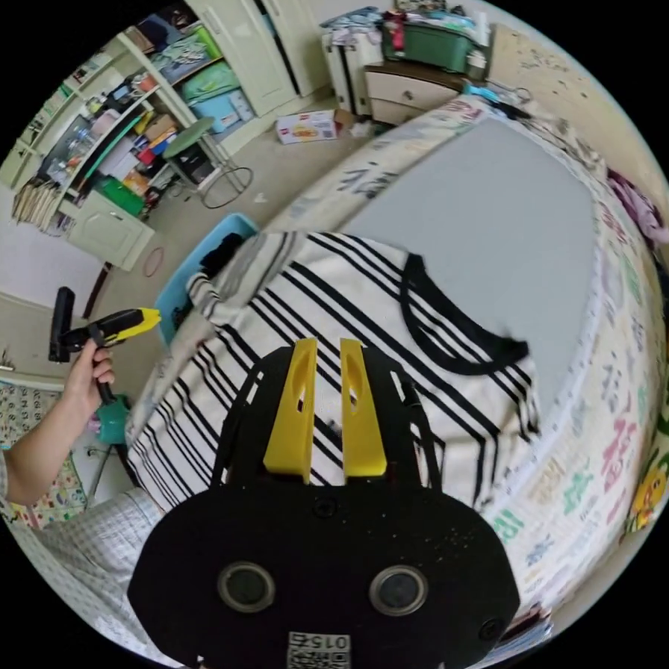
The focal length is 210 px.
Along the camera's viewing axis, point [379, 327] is 31cm out.
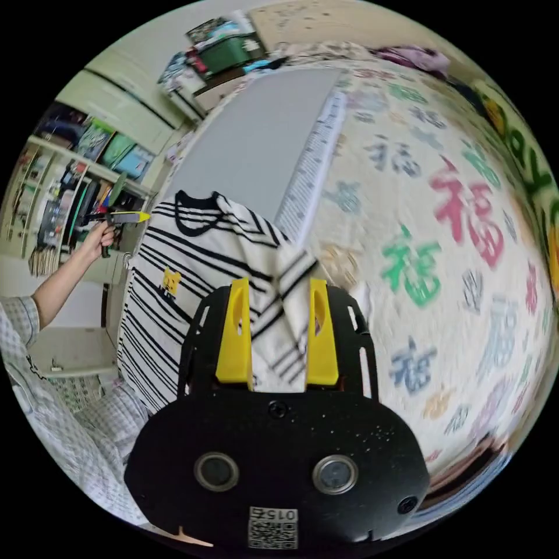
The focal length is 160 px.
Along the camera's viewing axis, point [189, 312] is 34cm out.
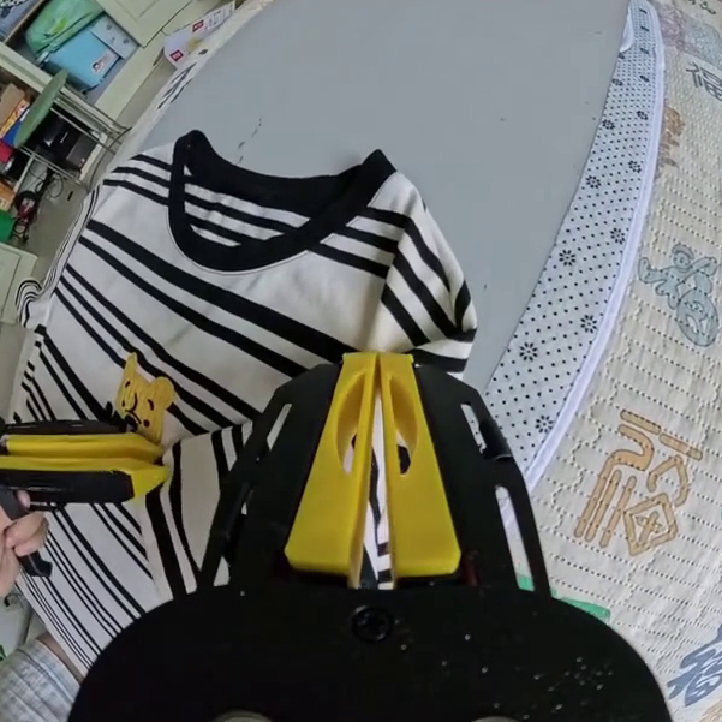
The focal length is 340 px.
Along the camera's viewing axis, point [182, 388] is 25cm out.
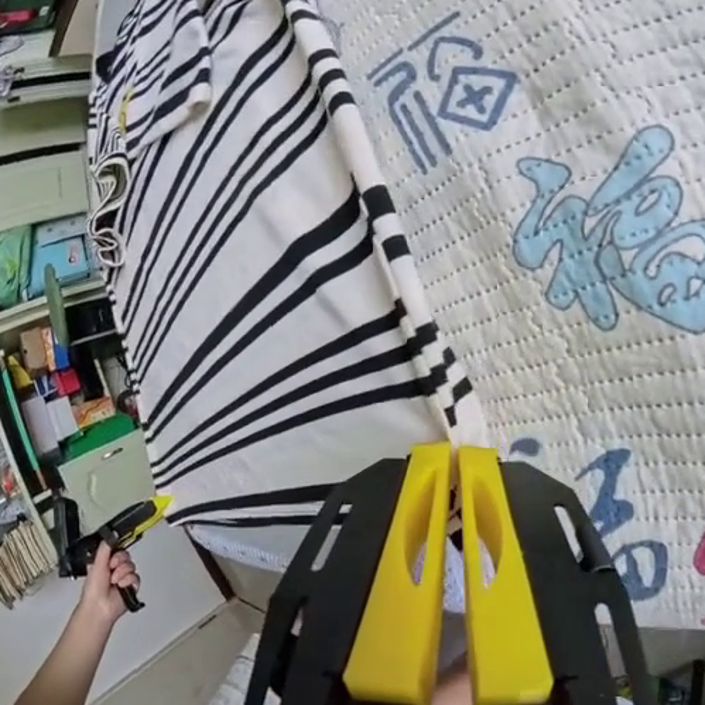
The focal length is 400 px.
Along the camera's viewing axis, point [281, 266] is 28cm out.
